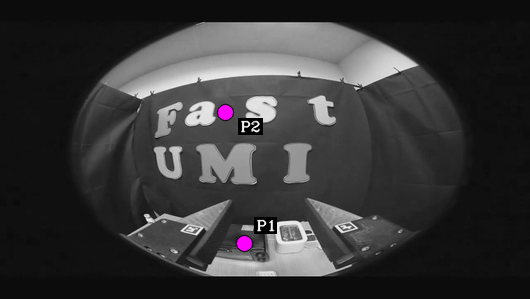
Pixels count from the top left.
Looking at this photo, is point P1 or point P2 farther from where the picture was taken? Point P2
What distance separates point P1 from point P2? 79.3cm
